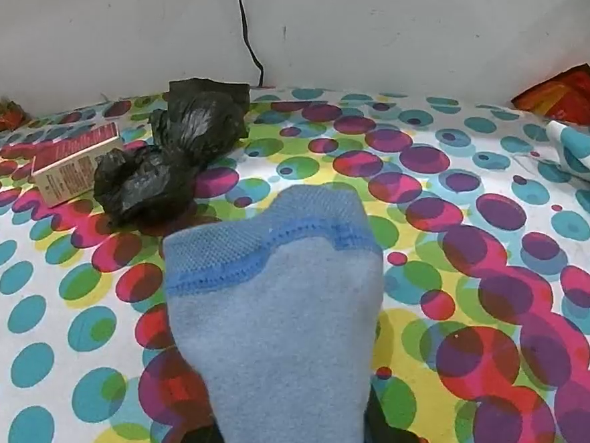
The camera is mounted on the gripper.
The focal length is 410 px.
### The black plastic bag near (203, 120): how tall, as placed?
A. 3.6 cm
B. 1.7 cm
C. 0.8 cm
A. 3.6 cm

